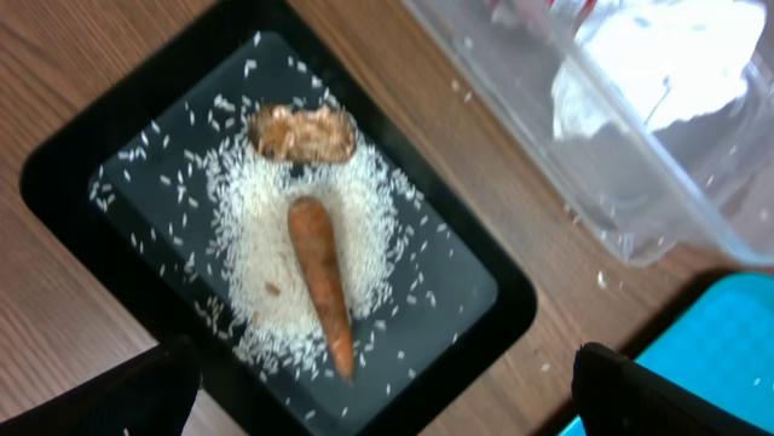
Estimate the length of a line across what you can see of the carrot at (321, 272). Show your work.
Physical size ≈ 13.0 cm
Opposite edges: (302, 196), (349, 382)
Apparent size = √((349 − 302)² + (382 − 196)²) = 192 px
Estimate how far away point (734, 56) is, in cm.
26.5
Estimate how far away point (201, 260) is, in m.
0.260
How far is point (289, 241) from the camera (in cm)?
26.3
